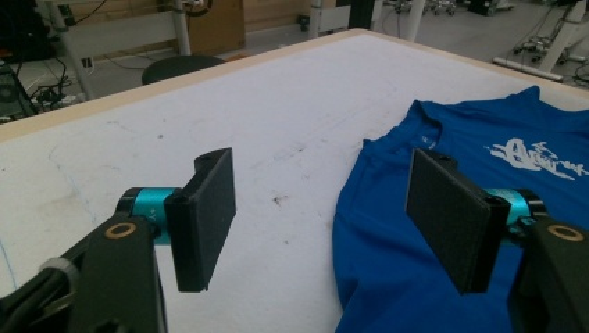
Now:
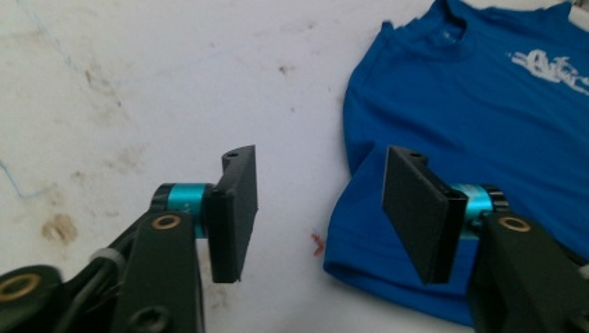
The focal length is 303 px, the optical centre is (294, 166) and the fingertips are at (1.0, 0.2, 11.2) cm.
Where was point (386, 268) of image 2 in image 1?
out of view
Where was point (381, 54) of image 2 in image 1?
[364, 172]
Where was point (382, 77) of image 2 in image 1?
[368, 195]
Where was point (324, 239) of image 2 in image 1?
out of view
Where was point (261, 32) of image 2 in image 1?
[257, 163]
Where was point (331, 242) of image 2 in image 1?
out of view
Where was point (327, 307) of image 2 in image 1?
out of view
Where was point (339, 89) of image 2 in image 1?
[328, 213]
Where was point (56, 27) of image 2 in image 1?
[86, 187]
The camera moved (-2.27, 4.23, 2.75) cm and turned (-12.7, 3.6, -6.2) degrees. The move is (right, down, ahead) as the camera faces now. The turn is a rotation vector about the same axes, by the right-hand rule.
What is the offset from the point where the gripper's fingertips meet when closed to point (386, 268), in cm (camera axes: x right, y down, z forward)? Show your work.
Same point in image 1: out of view, so can't triangulate
Estimated depth ~ 14.5 cm
Right of the camera = (x - centre x) * depth / focal length = (386 - 294) * 14.5 / 303 = 4.4 cm
Down from the camera = (y - centre y) * depth / focal length = (268 - 166) * 14.5 / 303 = 4.9 cm
From the fingertips = (right, down, depth) - fingertips = (4.4, 4.9, 14.5) - (1.0, 0.2, 11.2) = (3.4, 4.7, 3.3) cm
Between the fingers? no
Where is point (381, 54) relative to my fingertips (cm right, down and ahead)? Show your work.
Same point in image 1: (364, 172)
Lens distortion: small
Corrected for the turn = (364, 172) rotated by (12.7, -3.6, 6.2) degrees = (348, 111)
Disparity in y = 111 - 54 = 57 px
Pixels from centre = 111 - 166 = -55 px
Depth = (focal length * move down - pixels from centre * move ahead) / disparity = (303 * 4.23 - (-55) * 2.75) / 57 = (1281.69 - (-151.25)) / 57 = 1432.94 / 57 = 25.1 cm
Right of the camera = (x - centre x) * depth / focal length = (381 - 294) * 25.1 / 303 = 7.2 cm
Down from the camera = (y - centre y) * depth / focal length = (54 - 166) * 25.1 / 303 = -9.3 cm
From the fingertips = (right, down, depth) - fingertips = (7.2, -9.3, 25.1) - (1.0, 0.2, 11.2) = (6.2, -9.5, 13.9) cm
Between the fingers? no
